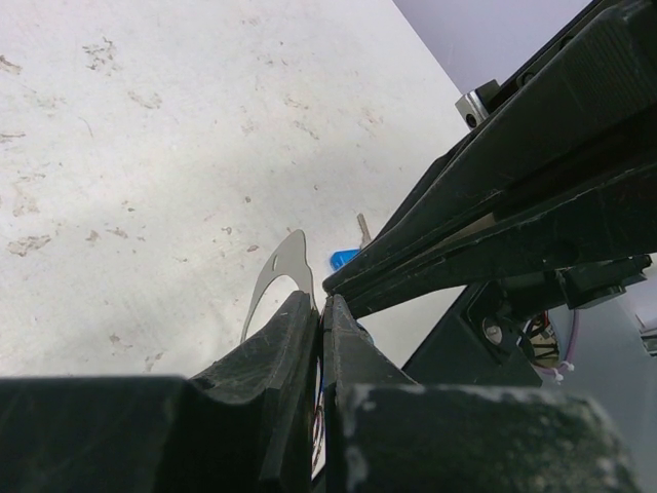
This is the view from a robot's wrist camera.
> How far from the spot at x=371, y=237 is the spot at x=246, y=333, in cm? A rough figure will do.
roughly 17 centimetres
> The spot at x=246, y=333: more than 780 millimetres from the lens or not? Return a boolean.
False
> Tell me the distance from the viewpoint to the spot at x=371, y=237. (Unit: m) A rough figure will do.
About 0.44 metres.
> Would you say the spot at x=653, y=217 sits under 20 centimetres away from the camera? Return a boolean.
True
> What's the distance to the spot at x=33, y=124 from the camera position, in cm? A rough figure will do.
Around 30 centimetres.
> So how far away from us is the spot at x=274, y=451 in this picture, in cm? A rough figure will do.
Approximately 7 centimetres.
